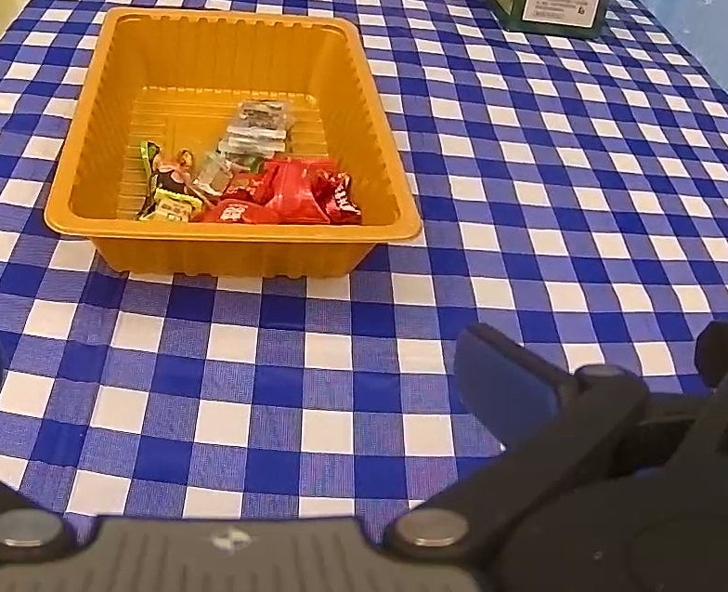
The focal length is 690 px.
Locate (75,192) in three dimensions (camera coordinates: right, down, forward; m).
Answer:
(-0.166, -0.057, 0.373)

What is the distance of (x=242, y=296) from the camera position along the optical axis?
42.6cm

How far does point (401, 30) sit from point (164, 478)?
0.540m

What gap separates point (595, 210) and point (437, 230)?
0.148 m

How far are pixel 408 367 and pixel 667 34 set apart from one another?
2.210 ft

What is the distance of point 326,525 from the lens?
0.067m

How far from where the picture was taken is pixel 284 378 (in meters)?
0.392

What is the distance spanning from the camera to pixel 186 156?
0.484 meters

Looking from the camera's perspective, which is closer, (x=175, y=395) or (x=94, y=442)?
(x=94, y=442)

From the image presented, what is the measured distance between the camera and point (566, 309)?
46.8cm

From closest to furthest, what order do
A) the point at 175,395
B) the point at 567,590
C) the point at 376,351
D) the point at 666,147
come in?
the point at 567,590 → the point at 175,395 → the point at 376,351 → the point at 666,147

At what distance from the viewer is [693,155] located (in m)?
0.627

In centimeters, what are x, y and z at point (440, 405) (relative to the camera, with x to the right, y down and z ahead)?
(4.5, 6.4, 39.9)

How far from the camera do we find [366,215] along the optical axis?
1.489 feet

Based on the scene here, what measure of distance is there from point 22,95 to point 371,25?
14.50 inches

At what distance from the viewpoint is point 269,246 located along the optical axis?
404 millimetres

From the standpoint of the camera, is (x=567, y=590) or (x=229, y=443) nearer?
(x=567, y=590)

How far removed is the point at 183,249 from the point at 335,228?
0.091 m

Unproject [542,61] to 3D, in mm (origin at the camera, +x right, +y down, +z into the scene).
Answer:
(198, -239, 694)

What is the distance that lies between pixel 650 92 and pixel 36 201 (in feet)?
2.042

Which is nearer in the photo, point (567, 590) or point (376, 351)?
point (567, 590)

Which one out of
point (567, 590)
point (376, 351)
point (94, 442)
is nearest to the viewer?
point (567, 590)

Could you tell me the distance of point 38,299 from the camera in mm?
389
